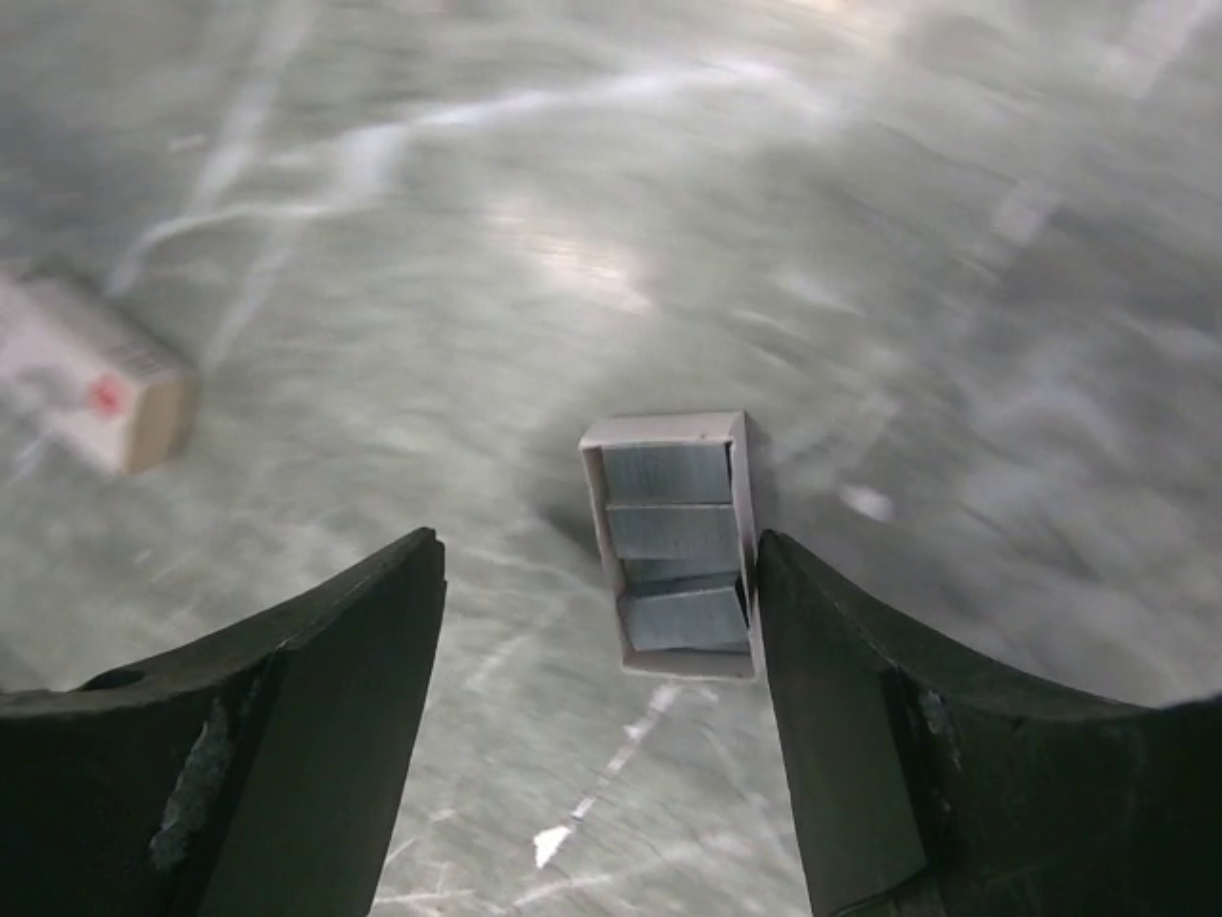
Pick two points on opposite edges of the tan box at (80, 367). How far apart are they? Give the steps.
Physical size ≈ 3.5 cm
Edges: (39, 423), (119, 316)
Apparent size = √((119 - 39)² + (423 - 316)²) = 134 px
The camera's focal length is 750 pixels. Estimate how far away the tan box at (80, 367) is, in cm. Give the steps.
Depth = focal length × physical size / apparent size = 750 × 3.5 / 134 = 19.6 cm
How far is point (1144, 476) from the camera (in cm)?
12.8
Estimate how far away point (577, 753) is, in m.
0.20
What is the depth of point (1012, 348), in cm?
12.7
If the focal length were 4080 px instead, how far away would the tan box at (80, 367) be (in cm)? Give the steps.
Depth = focal length × physical size / apparent size = 4080 × 3.5 / 134 = 106.6 cm
